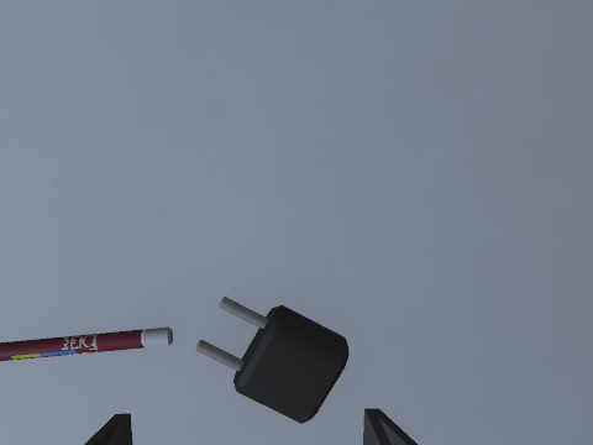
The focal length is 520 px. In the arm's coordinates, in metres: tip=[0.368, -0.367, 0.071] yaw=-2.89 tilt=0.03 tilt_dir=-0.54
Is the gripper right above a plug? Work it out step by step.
Plug: at (284, 361)
Going straight down, the gripper lands at: (250, 335)
Offset right in the picture ≈ 0.012 m
Offset up in the picture ≈ -0.002 m
Picture right, in the arm's axes = (cos(yaw), sin(yaw)) = (cos(-2.89), sin(-2.89)) = (-0.969, -0.249)
Picture up, in the arm's axes = (-sin(yaw), cos(yaw)) = (0.249, -0.969)
Move = offset right × picture right + offset up × picture up = 0.012 × (-0.969, -0.249) + (-0.002) × (0.249, -0.969) = (-0.012, -0.001) m
Goal = tip + move = (0.368, -0.367) + (-0.012, -0.001) = (0.356, -0.368) m
Length of the move = √((-0.012)² + (-0.001)²) = 0.012 m
Lined up (within 0.02 m)? 0.012 < 0.02, so yes
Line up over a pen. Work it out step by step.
Pen: at (35, 349)
Going straight down, the gripper lands at: (250, 335)
Offset right in the picture ≈ -0.081 m
Offset up in the picture ≈ -0.003 m
Picture right, in the arm's axes = (cos(yaw), sin(yaw)) = (cos(-2.89), sin(-2.89)) = (-0.969, -0.249)
Picture up, in the arm's axes = (-sin(yaw), cos(yaw)) = (0.249, -0.969)
Move = offset right × picture right + offset up × picture up = -0.081 × (-0.969, -0.249) + (-0.003) × (0.249, -0.969) = (0.078, 0.023) m
Goal = tip + move = (0.368, -0.367) + (0.078, 0.023) = (0.446, -0.344) m
Length of the move = √(0.078² + 0.023²) = 0.081 m
Lined up to begin with (within 0.02 m)? 0.081 ≥ 0.02, so no
